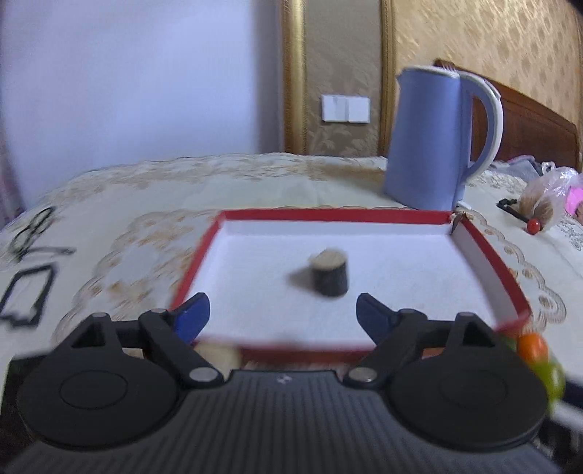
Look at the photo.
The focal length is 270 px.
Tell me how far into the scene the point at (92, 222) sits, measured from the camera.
roughly 37.8 cm
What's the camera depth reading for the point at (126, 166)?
roughly 64.5 cm
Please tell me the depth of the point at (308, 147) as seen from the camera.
roughly 88.5 cm
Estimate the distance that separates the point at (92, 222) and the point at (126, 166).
roughly 33.0 cm
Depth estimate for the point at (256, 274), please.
roughly 27.3 cm
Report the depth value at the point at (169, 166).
roughly 60.7 cm
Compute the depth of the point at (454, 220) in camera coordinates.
roughly 31.3 cm
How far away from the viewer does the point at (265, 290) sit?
roughly 25.3 cm
